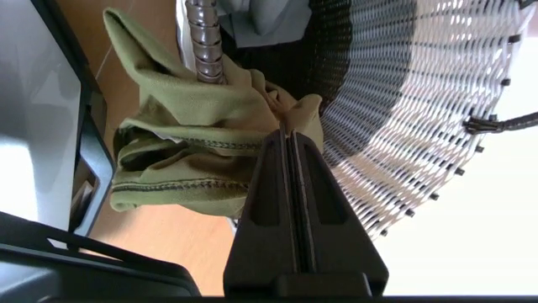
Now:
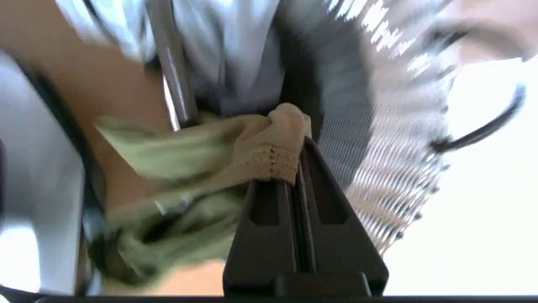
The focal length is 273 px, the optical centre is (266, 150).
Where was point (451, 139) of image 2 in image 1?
[494, 119]
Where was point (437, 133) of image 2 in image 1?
[477, 111]
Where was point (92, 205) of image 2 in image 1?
[89, 129]
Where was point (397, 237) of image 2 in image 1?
[406, 214]
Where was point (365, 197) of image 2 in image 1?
[377, 165]
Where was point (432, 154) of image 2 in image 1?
[463, 134]
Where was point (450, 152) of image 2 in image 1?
[485, 135]
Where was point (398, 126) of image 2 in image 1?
[433, 95]
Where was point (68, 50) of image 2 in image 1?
out of view
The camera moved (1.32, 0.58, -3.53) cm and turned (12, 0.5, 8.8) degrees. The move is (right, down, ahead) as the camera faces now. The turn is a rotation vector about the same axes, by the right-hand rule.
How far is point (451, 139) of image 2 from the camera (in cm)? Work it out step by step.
In image 1: (494, 119)
Lens distortion: small
Without the rotation = (494, 119) rotated by (-12, -0.5, -8.8) degrees = (484, 143)
Disparity in x = 484 - 451 = 33 px
Pixels from centre = 484 - 266 = 218 px
Depth = (focal length · move right - pixels from centre · move ahead) / disparity = (273 · 1.32 - 218 · (-3.53)) / 33 = (360.36 - (-769.54)) / 33 = 1129.9 / 33 = 34.2 cm
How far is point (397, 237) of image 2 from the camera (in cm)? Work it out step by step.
In image 1: (406, 214)
Lens distortion: small
Without the rotation = (406, 214) rotated by (-12, -0.5, -8.8) degrees = (425, 253)
Disparity in x = 425 - 397 = 28 px
Pixels from centre = 425 - 266 = 159 px
Depth = (focal length · move right - pixels from centre · move ahead) / disparity = (273 · 1.32 - 159 · (-3.53)) / 28 = (360.36 - (-561.27)) / 28 = 921.63 / 28 = 32.9 cm
